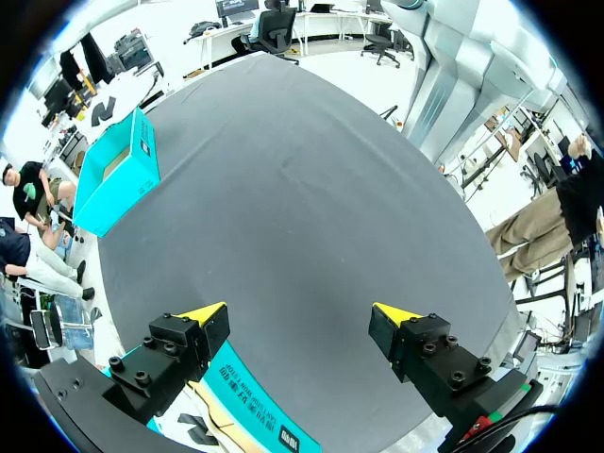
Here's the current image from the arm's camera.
the spot at pixel (291, 304) depth from viewpoint:
34.4 centimetres
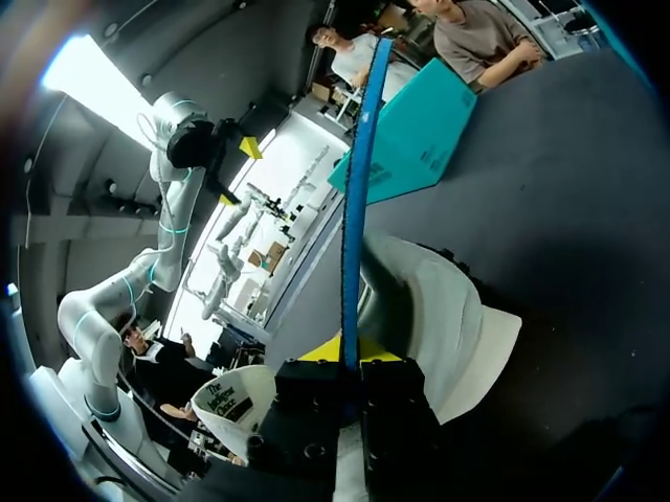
the spot at pixel (244, 238) depth from viewpoint:
223.0 centimetres
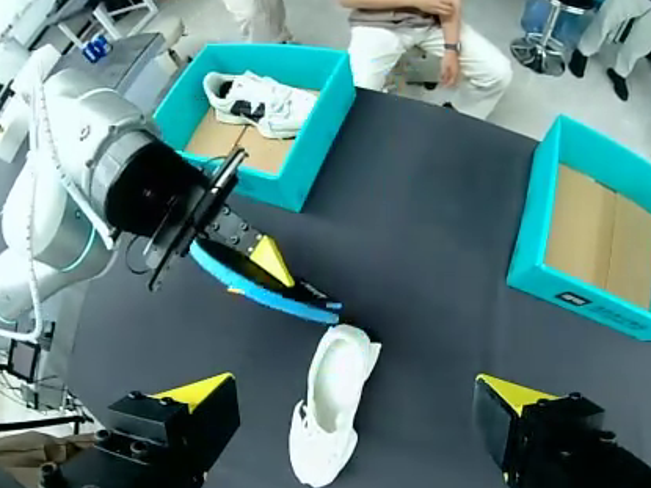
the spot at pixel (327, 350) depth from viewpoint:
47.6 centimetres
